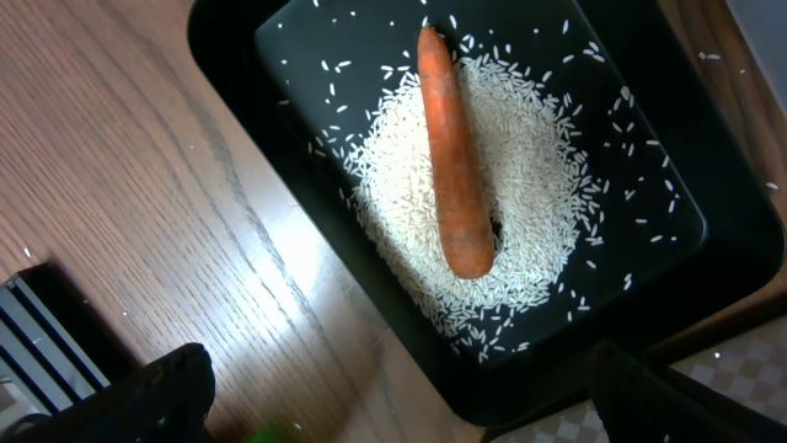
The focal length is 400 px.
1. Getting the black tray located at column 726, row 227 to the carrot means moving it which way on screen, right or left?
left
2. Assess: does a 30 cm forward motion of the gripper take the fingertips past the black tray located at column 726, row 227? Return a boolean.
true
